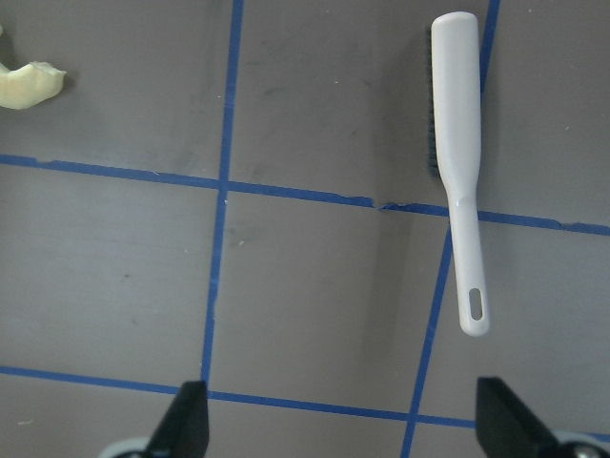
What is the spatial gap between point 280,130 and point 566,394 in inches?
16.81

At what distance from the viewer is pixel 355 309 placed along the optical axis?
0.474 m

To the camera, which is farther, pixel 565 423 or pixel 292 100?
pixel 565 423

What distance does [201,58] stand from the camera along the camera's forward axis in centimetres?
42.1

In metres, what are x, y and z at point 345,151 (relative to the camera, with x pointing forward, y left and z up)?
(0.437, -0.039, 0.078)

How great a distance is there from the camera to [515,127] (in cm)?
42.9

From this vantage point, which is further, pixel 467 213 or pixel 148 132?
pixel 148 132

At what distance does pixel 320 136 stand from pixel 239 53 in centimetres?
10.9

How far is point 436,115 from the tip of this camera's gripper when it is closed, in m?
0.290

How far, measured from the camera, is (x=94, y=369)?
49.5 cm

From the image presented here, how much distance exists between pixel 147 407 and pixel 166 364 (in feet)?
0.198

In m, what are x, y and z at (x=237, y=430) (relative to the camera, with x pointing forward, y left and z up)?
(0.510, 0.079, -0.231)

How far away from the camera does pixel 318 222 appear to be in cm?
45.4

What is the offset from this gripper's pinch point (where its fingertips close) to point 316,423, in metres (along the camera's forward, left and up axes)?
(0.345, 0.000, -0.162)

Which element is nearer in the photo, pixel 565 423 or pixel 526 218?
pixel 526 218

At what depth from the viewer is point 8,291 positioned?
0.476 meters

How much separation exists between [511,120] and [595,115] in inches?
3.18

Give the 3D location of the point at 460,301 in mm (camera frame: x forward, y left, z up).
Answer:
(390, -136, -62)

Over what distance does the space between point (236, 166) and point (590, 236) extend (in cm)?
36.7

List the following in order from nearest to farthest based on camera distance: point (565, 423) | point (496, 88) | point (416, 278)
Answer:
point (496, 88) → point (416, 278) → point (565, 423)

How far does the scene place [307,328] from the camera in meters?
0.480

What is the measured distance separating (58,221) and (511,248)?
46.9 cm

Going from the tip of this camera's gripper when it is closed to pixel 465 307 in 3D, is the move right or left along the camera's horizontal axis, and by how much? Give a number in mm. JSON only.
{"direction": "right", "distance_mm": 126}

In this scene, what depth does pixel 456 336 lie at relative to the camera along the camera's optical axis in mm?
479

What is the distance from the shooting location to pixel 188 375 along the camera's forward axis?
49.5cm

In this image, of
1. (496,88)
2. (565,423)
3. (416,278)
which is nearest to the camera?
(496,88)

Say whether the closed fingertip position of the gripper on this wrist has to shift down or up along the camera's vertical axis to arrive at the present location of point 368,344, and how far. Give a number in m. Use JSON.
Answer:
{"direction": "down", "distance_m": 0.067}
